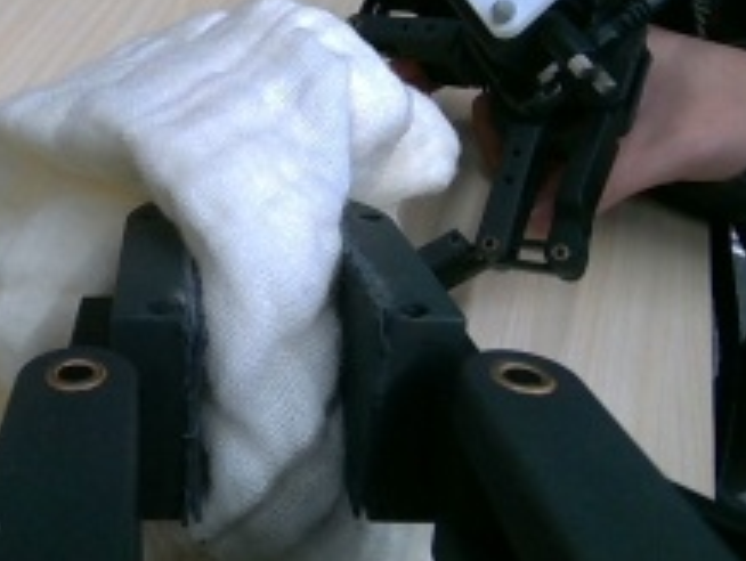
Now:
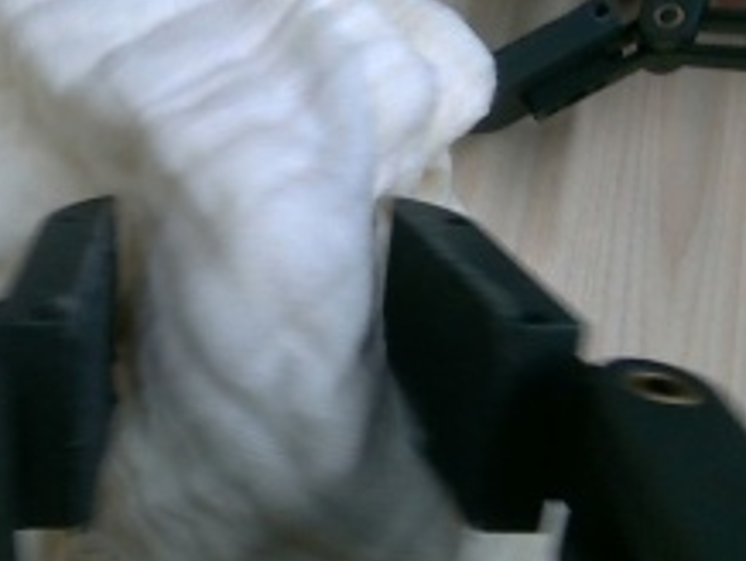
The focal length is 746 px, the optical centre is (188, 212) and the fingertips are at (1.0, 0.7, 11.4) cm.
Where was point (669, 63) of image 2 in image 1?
[502, 267]
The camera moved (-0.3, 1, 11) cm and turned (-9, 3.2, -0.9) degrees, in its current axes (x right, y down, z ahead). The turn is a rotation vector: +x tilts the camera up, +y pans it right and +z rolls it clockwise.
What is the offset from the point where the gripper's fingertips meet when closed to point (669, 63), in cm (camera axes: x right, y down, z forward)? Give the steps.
Match in image 1: (502, 267)
Lens distortion: small
Corrected for the turn = (502, 267) rotated by (9, -3.2, 0.9) degrees = (454, 154)
Parallax in x = 454 − 669 = -215 px
Pixels from centre = 454 − 188 = 266 px
Depth = (focal length × move right − pixels from centre × move ahead) / parallax = (746 × (-0.3) − 266 × 11) / (-215) = (-223.8 − 2926) / (-215) = -3149.8 / (-215) = 14.7 cm
Right of the camera = (x − centre x) × depth / focal length = (669 − 188) × 14.7 / 746 = 9.5 cm
Down from the camera = (y − centre y) × depth / focal length = (63 − 212) × 14.7 / 746 = -2.9 cm
Offset = (right, down, depth) − fingertips = (9.5, -2.9, 14.7) − (1.0, 0.7, 11.4) = (8.5, -3.6, 3.3) cm
Between the fingers? no
